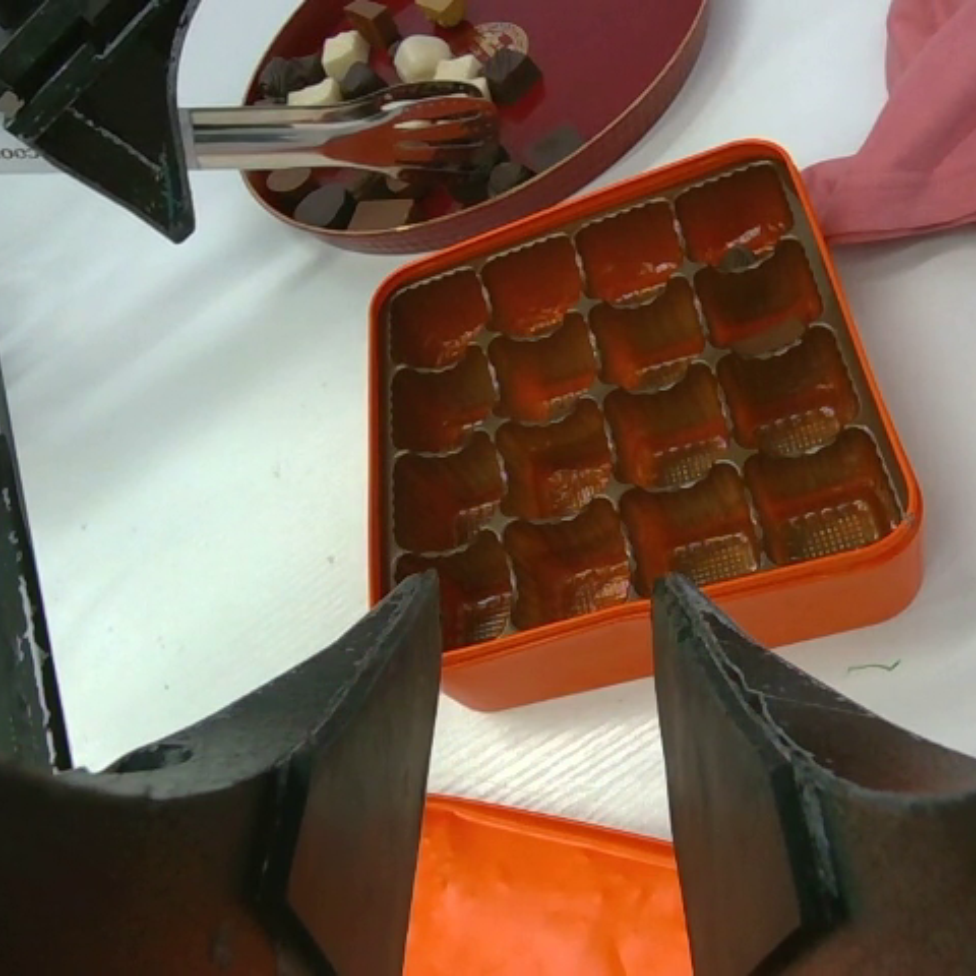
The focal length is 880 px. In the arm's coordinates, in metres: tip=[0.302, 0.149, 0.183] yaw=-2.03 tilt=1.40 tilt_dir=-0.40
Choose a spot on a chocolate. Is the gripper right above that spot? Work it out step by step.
Chocolate: at (511, 72)
Going straight down, the gripper lands at: (720, 780)
Offset right in the picture ≈ -0.077 m
Offset up in the picture ≈ 0.378 m
Picture right, in the arm's axes = (cos(yaw), sin(yaw)) = (cos(-2.03), sin(-2.03)) = (-0.443, -0.896)
Picture up, in the arm's axes = (-sin(yaw), cos(yaw)) = (0.896, -0.443)
Move = offset right * picture right + offset up * picture up = -0.077 * (-0.443, -0.896) + 0.378 * (0.896, -0.443) = (0.373, -0.098) m
Target = tip + move = (0.302, 0.149) + (0.373, -0.098) = (0.675, 0.051) m
Distance to move = sqrt(0.373^2 + (-0.098)^2) = 0.386 m
Lined up (within 0.02 m)? 0.386 >= 0.02, so no
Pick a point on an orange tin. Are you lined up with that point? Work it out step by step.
Orange tin: at (631, 425)
Going straight down, the gripper lands at: (720, 780)
Offset right in the picture ≈ -0.019 m
Offset up in the picture ≈ 0.130 m
Picture right, in the arm's axes = (cos(yaw), sin(yaw)) = (cos(-2.03), sin(-2.03)) = (-0.443, -0.896)
Picture up, in the arm's axes = (-sin(yaw), cos(yaw)) = (0.896, -0.443)
Move = offset right * picture right + offset up * picture up = -0.019 * (-0.443, -0.896) + 0.130 * (0.896, -0.443) = (0.125, -0.041) m
Target = tip + move = (0.302, 0.149) + (0.125, -0.041) = (0.427, 0.108) m
Distance to move = sqrt(0.125^2 + (-0.041)^2) = 0.132 m
Lined up (within 0.02 m)? 0.132 >= 0.02, so no
